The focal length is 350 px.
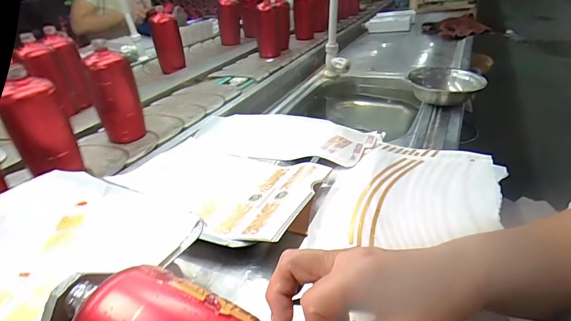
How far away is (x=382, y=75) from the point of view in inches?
39.63

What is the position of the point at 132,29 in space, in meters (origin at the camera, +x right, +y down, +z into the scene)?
(-0.599, -0.510, 1.367)

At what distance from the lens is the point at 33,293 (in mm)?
347

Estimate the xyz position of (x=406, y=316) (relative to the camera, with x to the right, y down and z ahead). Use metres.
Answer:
(0.068, 0.088, 0.197)

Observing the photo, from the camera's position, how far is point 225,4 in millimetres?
1421

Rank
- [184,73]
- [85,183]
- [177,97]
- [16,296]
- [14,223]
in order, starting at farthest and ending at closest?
[184,73], [177,97], [85,183], [14,223], [16,296]

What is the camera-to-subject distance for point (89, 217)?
17.59 inches

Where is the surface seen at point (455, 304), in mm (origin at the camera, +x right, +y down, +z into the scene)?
(97, 83, 201)

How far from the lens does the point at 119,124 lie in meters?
0.686

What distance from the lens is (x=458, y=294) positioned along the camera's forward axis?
20.4cm

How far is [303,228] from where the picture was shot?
46.5cm

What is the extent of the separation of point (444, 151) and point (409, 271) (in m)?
0.428

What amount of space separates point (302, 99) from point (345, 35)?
1.905 feet

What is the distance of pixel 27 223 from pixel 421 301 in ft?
1.513

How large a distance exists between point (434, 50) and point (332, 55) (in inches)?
18.87

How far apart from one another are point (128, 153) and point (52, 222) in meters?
0.238

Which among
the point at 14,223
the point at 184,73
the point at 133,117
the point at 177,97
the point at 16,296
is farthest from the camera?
the point at 184,73

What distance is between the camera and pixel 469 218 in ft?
1.451

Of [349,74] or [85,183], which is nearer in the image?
[85,183]

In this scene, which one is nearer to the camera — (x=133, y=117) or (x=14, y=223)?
(x=14, y=223)

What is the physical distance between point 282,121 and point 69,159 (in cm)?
39.5

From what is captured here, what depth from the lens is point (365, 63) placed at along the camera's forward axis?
1.302 m

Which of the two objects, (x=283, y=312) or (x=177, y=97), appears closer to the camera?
(x=283, y=312)
